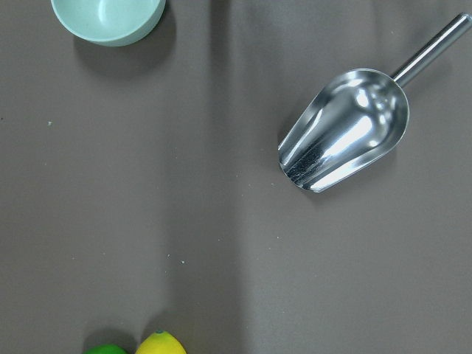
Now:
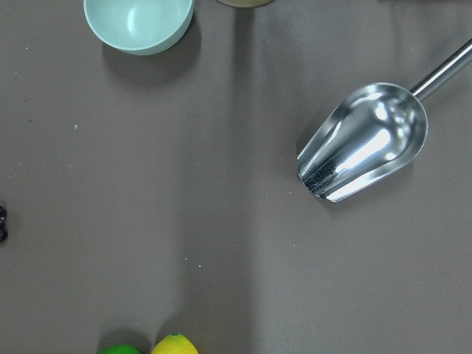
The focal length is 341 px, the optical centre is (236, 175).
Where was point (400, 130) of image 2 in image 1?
[381, 116]
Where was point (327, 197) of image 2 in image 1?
[310, 187]
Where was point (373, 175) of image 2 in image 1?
[356, 164]
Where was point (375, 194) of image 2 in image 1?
[359, 182]
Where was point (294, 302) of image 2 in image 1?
[280, 294]
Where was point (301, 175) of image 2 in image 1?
[283, 166]
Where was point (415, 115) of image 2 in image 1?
[396, 101]
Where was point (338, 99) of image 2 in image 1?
[319, 87]
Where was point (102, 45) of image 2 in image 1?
[73, 37]
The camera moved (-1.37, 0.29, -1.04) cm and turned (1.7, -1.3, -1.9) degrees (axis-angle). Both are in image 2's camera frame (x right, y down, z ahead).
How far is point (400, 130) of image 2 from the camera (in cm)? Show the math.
In image 1: (381, 116)
Lens distortion: small
With the camera's turn undone = (381, 116) rotated by (-1.7, 1.3, 1.9) degrees = (391, 131)
Shift in x = 391 - 400 = -9 px, too small to triangulate
Depth by eye ~ 37.9 cm
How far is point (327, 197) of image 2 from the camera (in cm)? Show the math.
In image 1: (310, 187)
Lens distortion: small
With the camera's turn undone = (310, 187) rotated by (-1.7, 1.3, 1.9) degrees = (318, 200)
Shift in x = 318 - 327 = -9 px, too small to triangulate
Depth by eye ~ 39.3 cm
